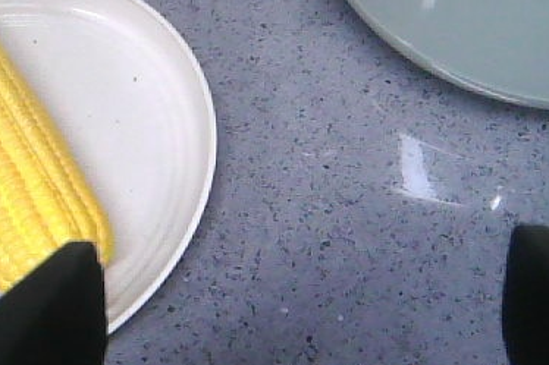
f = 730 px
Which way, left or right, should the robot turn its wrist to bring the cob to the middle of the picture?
Left.

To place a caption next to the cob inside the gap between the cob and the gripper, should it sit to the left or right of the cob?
Right.

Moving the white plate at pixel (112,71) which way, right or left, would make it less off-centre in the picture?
Right.

